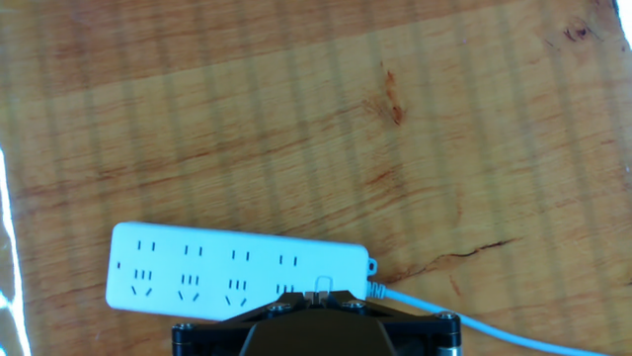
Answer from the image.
The z-distance from the camera to point (298, 16) is 42.6cm.
Point (39, 208) lies at roughly 43.1cm from the camera.
By my estimate, point (490, 179) is 40.8cm from the camera.
Point (506, 16) appears at a camera distance of 41.4cm.
Seen from the camera, point (198, 120) lies at a depth of 42.6cm.
The distance from the camera to point (563, 262) is 40.1cm.
